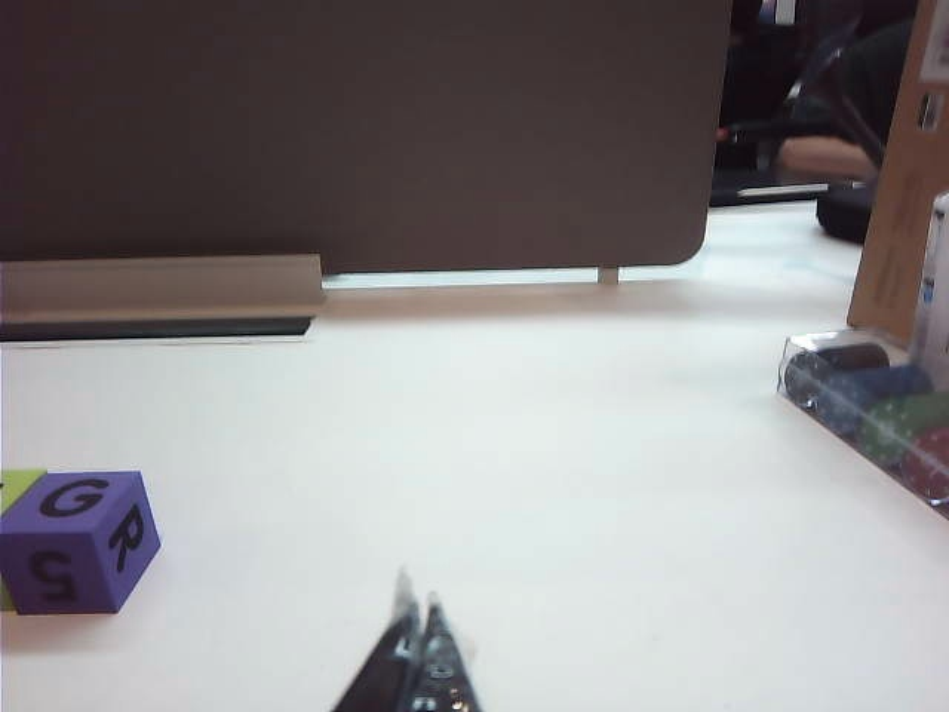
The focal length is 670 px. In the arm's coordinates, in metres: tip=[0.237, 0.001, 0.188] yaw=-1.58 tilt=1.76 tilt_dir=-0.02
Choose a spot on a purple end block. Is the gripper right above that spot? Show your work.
Purple end block: at (74, 542)
Spot straight below the gripper: below the image
Error right in the image ≈ -0.188 m
Error up in the image ≈ 0.182 m
Image right, in the arm's axes = (cos(yaw), sin(yaw)) = (cos(-1.58), sin(-1.58)) = (-0.009, -1.000)
Image up, in the arm's axes = (-sin(yaw), cos(yaw)) = (1.000, -0.009)
Move = error right · image right + error up · image up = -0.188 · (-0.009, -1.000) + 0.182 · (1.000, -0.009) = (0.184, 0.186) m
Goal = tip + move = (0.237, 0.001) + (0.184, 0.186) = (0.421, 0.187) m
Length of the move = √(0.184² + 0.186²) = 0.262 m
Lined up (within 0.02 m)? 0.262 ≥ 0.02, so no
